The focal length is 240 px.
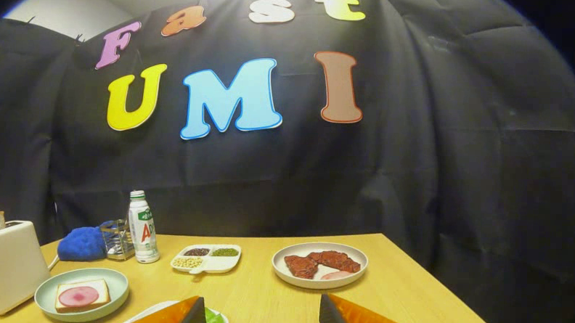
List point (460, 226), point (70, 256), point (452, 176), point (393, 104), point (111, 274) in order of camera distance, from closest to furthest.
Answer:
point (111, 274), point (70, 256), point (460, 226), point (452, 176), point (393, 104)

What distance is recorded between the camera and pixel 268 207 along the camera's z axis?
0.754 m

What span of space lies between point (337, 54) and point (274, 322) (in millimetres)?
916

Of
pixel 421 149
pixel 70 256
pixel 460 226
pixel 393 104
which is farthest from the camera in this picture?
pixel 393 104

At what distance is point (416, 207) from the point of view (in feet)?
2.339

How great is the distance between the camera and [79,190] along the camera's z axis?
0.768m

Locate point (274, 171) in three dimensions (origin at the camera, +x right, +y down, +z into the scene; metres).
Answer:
(-0.042, 0.036, 0.755)

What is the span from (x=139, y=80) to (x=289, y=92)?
0.633 meters

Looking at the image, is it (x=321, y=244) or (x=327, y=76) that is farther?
(x=327, y=76)

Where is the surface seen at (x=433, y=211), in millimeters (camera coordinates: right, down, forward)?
(491, 163, 673)

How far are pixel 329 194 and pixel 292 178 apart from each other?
0.448 feet

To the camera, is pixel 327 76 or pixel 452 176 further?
pixel 327 76

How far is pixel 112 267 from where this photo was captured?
0.415 meters

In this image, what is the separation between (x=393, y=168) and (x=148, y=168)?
86.5 cm

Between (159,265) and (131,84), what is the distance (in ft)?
2.775

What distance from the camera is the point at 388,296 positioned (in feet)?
1.039

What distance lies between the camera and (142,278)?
15.16 inches

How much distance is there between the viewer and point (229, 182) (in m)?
0.752

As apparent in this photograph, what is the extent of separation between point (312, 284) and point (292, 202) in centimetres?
40.9

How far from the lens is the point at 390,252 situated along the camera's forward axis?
53.3cm

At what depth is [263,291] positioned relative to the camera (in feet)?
1.198

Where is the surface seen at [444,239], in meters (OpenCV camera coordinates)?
(0.524, 0.254, 0.616)

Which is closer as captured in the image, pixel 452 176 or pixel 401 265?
pixel 401 265
